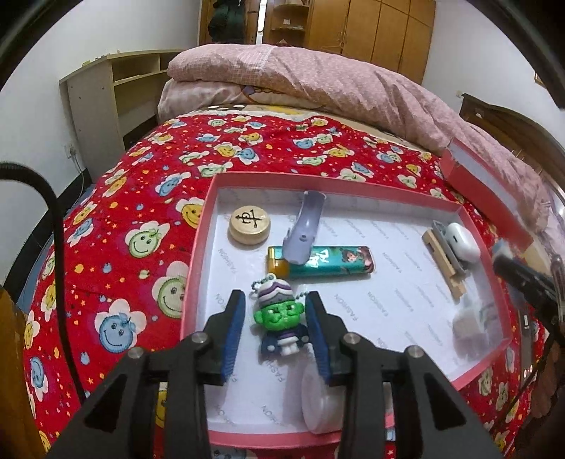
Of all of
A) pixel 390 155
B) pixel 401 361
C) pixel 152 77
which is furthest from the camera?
pixel 152 77

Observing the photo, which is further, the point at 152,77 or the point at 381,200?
the point at 152,77

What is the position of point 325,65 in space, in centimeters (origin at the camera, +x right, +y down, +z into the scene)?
(16.0, -54.6, 49.2)

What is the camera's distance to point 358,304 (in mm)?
139

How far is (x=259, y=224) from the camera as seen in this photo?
0.155 metres

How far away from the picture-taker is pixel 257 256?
0.503 feet

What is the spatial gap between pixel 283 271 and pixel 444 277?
16.1 cm

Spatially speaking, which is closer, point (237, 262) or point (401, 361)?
point (401, 361)

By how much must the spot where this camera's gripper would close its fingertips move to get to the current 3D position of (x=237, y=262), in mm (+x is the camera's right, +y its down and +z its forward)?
(-25, -21, 18)

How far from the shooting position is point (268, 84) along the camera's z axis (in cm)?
48.6

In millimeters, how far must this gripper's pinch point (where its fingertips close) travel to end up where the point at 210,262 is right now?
50

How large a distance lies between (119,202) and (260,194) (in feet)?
0.468

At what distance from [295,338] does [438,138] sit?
728 mm

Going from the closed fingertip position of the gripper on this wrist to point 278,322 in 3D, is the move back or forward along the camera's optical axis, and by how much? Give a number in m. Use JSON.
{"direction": "back", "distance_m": 0.020}

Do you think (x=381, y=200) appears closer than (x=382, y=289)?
No

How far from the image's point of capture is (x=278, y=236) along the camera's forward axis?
165mm

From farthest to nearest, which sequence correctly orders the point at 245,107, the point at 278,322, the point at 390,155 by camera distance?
the point at 245,107, the point at 390,155, the point at 278,322

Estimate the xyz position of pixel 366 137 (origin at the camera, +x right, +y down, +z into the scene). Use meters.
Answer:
(0.189, -0.212, 0.376)

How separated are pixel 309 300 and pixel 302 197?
0.094 metres

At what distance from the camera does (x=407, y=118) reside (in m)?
0.492

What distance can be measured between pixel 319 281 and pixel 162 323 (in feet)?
0.355

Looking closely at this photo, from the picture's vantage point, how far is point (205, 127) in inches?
13.17

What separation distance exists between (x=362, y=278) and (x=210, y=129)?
334 millimetres

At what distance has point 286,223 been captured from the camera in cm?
17.4

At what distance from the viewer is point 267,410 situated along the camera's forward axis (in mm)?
95

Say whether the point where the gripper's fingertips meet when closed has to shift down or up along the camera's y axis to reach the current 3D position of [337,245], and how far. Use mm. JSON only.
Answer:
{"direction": "up", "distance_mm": 31}

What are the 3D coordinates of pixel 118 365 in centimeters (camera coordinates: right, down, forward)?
(-5.7, 4.5, 5.4)
